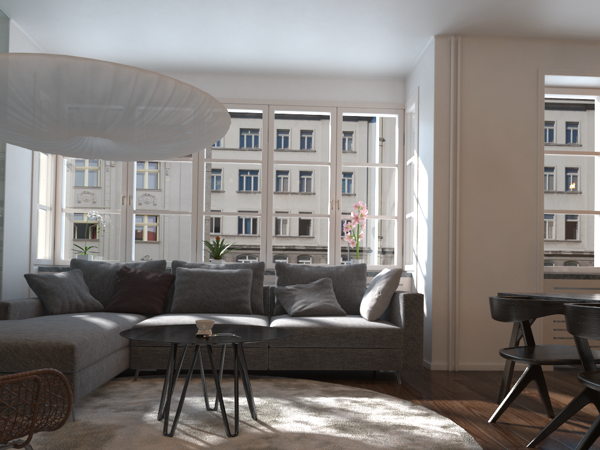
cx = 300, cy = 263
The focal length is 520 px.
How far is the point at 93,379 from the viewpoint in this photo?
2878 mm

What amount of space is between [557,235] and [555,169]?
20.3 ft

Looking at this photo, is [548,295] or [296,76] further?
[296,76]

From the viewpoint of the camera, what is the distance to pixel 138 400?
3062 mm

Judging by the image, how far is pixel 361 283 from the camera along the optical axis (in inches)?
180

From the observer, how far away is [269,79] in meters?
5.22

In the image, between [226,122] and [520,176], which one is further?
[520,176]

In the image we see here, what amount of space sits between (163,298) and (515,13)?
3.55 metres

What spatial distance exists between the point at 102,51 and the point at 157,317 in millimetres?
2618

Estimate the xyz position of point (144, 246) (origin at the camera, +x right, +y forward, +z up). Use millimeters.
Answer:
(-18206, 60639, 1989)

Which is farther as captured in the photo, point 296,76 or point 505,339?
point 296,76

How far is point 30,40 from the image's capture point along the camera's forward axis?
451 cm

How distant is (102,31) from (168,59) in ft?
2.26

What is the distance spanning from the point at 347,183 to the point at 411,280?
54.3m

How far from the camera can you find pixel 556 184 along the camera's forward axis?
156ft

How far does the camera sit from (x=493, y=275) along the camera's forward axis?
4.32m

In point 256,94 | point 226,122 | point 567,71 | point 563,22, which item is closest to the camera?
point 226,122

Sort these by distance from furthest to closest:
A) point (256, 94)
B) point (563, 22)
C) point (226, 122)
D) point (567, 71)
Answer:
point (256, 94) → point (567, 71) → point (563, 22) → point (226, 122)

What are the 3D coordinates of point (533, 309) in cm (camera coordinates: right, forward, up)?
(107, 238, -21)

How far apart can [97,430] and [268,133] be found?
3.51 m

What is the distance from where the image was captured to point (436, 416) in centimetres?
280

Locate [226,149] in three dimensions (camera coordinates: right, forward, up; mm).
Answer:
(-8638, 60865, 13491)

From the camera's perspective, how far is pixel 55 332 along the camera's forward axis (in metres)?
2.83
